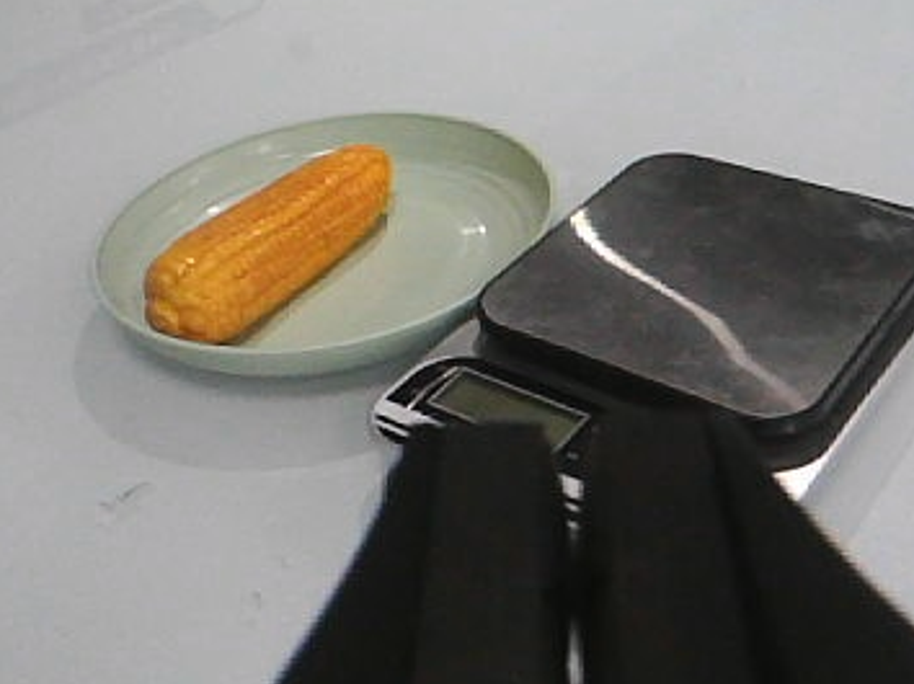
Of the plate and the corn, the one nearer the lens is the corn.
A grasp on the corn requires a jaw opening of about 4cm.
